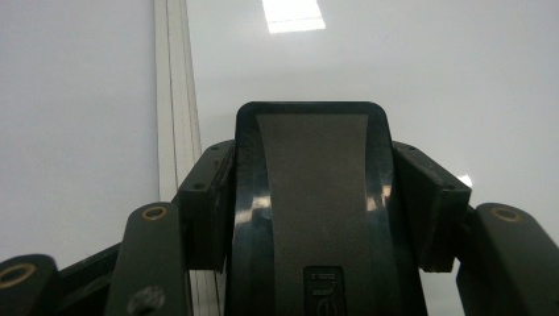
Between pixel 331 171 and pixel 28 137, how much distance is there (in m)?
0.132

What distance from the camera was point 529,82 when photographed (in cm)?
14.2

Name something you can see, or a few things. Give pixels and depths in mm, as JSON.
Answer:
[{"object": "eraser", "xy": [313, 203], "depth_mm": 81}]

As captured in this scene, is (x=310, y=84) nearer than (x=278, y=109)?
No

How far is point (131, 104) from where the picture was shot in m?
0.133

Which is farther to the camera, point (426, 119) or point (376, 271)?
point (426, 119)

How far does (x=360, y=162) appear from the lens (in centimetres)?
8.7

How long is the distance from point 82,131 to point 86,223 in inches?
1.72

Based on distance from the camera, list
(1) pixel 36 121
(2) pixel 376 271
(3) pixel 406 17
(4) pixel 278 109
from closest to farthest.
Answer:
(2) pixel 376 271 → (4) pixel 278 109 → (1) pixel 36 121 → (3) pixel 406 17

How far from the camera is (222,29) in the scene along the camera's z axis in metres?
0.151

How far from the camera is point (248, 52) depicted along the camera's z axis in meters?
0.144

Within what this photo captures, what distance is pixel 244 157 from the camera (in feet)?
0.291

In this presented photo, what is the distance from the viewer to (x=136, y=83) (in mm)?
139

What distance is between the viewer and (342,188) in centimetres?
8.3

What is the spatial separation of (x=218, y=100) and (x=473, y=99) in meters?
0.122

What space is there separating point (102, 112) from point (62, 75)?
1.33 inches

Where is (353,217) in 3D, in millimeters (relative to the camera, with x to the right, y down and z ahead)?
(21, 17, 79)

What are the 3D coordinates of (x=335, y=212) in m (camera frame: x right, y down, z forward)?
(0.016, 0.015, 0.080)
